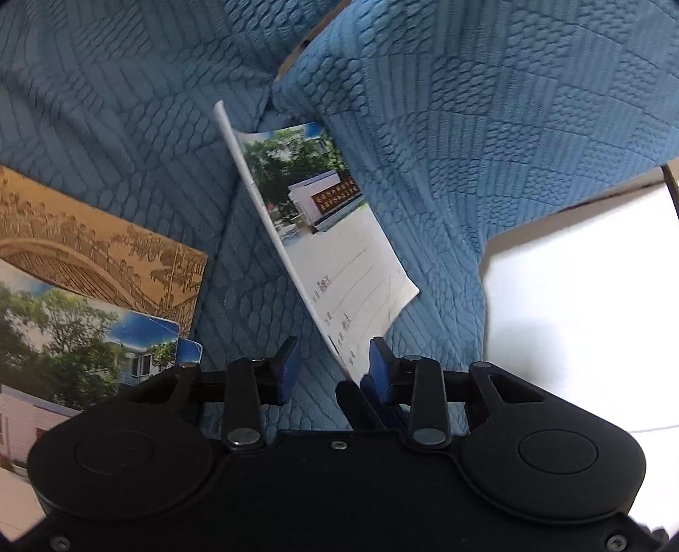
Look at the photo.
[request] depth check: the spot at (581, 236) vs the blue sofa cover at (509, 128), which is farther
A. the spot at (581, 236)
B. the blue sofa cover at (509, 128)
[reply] A. the spot at (581, 236)
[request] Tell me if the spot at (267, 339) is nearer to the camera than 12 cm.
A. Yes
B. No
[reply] B. No
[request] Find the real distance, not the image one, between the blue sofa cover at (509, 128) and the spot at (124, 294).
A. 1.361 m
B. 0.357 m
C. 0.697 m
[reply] B. 0.357 m
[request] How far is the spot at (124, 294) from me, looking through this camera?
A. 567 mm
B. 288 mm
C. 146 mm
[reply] C. 146 mm
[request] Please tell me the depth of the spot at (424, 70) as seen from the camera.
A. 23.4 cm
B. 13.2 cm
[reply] A. 23.4 cm
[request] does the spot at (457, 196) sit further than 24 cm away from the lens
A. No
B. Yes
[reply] B. Yes
